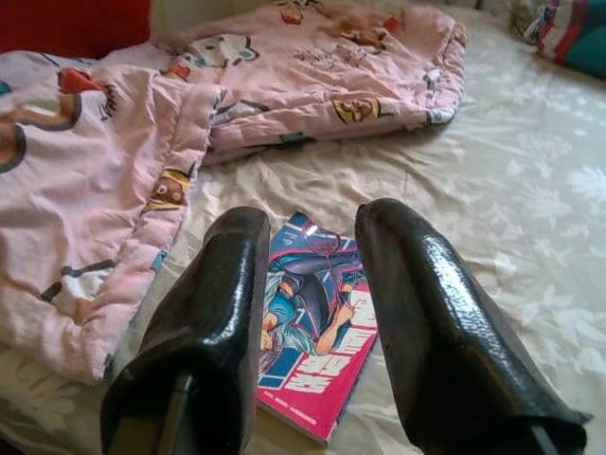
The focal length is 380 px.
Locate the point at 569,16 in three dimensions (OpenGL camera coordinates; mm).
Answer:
(568, 439, -804)

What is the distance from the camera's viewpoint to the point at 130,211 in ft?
1.365

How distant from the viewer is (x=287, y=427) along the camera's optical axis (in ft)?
0.918

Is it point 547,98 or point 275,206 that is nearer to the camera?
point 275,206

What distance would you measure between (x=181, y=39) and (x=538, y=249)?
0.806 metres

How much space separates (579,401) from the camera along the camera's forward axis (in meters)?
0.303

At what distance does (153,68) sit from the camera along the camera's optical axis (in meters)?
0.711

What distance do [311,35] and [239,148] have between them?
1.664 ft

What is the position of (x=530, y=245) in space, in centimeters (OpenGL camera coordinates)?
(26.4, -2.6, -43.5)

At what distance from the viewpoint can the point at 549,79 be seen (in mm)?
796

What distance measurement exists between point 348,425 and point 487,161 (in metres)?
0.440

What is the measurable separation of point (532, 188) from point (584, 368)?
0.269m

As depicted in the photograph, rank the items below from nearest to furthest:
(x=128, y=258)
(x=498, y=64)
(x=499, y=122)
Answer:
(x=128, y=258) < (x=499, y=122) < (x=498, y=64)

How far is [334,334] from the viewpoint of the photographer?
32.7 centimetres

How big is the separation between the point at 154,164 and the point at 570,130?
667 millimetres

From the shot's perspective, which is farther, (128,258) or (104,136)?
(104,136)

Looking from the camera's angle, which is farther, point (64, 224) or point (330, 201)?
point (330, 201)

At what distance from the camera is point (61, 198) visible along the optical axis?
389mm

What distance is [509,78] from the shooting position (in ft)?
2.603

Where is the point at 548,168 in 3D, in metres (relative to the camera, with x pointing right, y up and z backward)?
(0.364, 0.081, -0.556)

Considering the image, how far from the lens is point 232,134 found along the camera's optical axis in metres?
0.508

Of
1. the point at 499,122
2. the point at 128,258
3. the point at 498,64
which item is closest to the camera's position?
the point at 128,258

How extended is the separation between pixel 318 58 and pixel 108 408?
2.669 feet
